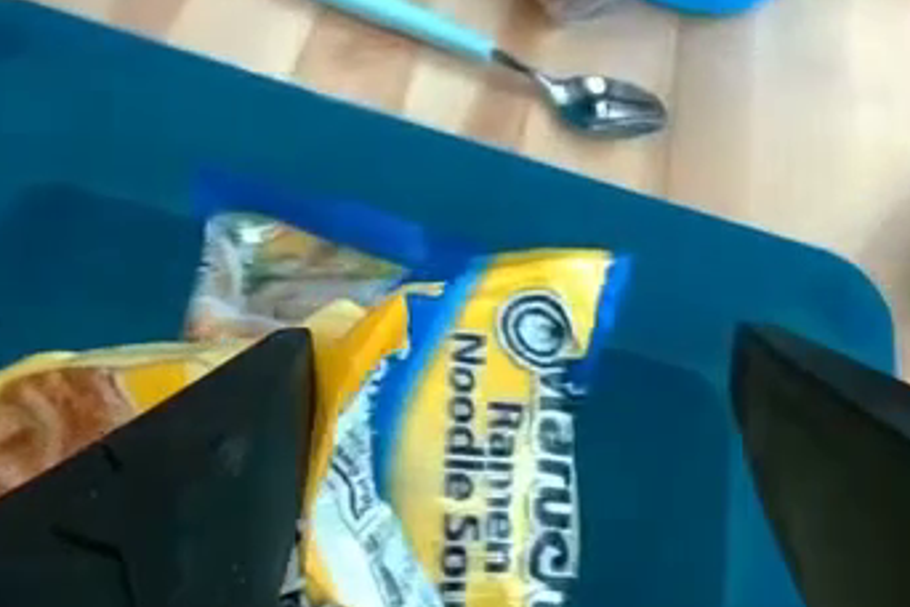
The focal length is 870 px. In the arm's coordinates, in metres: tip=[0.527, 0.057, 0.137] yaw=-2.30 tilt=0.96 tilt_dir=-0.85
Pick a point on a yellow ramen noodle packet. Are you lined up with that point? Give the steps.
Yellow ramen noodle packet: at (466, 459)
Where the gripper would land if lowered vertically: (437, 559)
Error right in the picture ≈ 0.005 m
Error up in the picture ≈ 0.021 m
Picture right, in the arm's axes = (cos(yaw), sin(yaw)) = (cos(-2.30), sin(-2.30)) = (-0.666, -0.746)
Picture up, in the arm's axes = (-sin(yaw), cos(yaw)) = (0.746, -0.666)
Move = error right · picture right + error up · picture up = 0.005 · (-0.666, -0.746) + 0.021 · (0.746, -0.666) = (0.012, -0.018) m
Goal = tip + move = (0.527, 0.057) + (0.012, -0.018) = (0.539, 0.039) m
Distance to move = √(0.012² + (-0.018)²) = 0.022 m
Lined up (within 0.02 m)? 0.022 ≥ 0.02, so no
